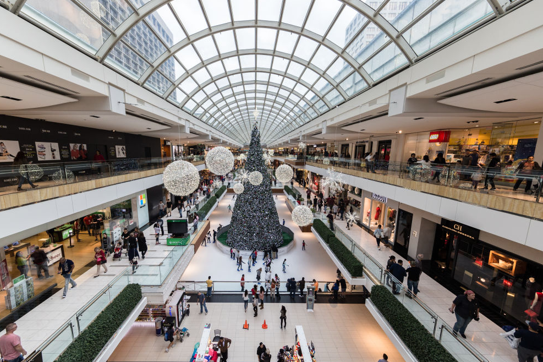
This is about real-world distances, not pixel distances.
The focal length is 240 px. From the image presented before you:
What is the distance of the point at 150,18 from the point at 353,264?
14851 mm

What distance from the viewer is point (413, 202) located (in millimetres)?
10309

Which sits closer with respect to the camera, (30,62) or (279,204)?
(30,62)

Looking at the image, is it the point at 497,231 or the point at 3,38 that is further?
the point at 497,231

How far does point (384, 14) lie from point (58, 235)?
20.3m

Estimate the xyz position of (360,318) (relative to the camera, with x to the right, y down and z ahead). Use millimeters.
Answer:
(4088, 6460, 11343)

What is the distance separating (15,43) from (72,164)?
428 cm

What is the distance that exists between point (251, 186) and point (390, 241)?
30.1ft

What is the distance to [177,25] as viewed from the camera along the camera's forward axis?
1312 cm

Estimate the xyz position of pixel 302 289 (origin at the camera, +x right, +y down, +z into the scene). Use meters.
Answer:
(1.59, 5.73, 12.63)

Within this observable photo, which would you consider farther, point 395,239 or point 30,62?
point 395,239

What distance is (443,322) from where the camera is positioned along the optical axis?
19.9ft

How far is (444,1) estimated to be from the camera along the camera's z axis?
9192 mm

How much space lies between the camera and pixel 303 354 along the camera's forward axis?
319 inches

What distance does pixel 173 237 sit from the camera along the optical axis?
45.4ft

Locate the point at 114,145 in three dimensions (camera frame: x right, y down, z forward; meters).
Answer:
(-11.79, -2.59, 17.49)

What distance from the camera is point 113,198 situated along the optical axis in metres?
11.2

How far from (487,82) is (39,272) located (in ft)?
57.9

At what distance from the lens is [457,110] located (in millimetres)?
9668

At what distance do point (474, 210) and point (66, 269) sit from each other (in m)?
13.6

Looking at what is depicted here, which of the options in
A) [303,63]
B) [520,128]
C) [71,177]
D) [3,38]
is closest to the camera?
[3,38]

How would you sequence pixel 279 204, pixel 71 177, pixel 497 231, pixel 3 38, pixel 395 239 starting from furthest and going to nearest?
1. pixel 279 204
2. pixel 395 239
3. pixel 71 177
4. pixel 497 231
5. pixel 3 38

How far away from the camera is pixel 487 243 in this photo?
9.14m
